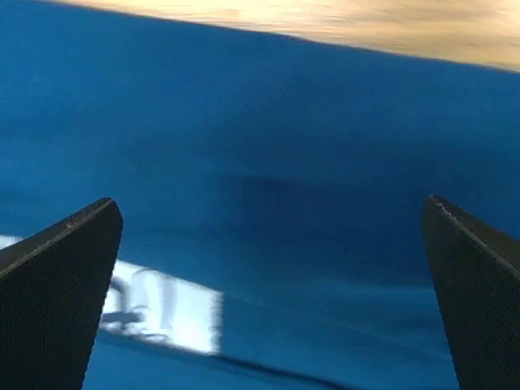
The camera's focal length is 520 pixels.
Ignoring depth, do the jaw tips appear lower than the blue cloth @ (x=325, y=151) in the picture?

Yes

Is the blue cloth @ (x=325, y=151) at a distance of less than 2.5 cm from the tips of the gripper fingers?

No

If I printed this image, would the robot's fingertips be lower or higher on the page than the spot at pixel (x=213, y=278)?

Higher

